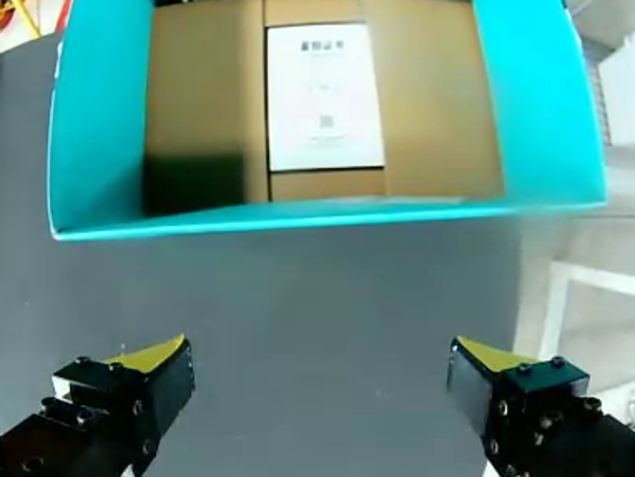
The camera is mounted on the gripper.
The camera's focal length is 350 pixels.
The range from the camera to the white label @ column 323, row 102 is 33.9 centimetres.
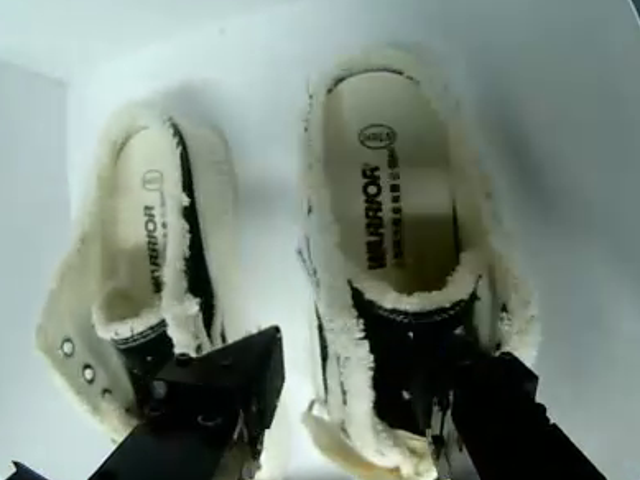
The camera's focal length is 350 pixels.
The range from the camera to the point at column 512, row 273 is 9.7 centimetres.
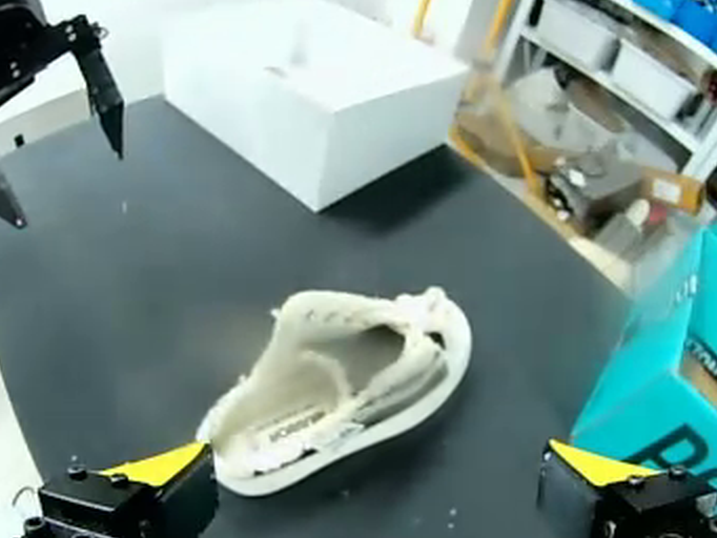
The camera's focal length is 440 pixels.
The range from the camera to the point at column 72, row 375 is 34.0 centimetres.
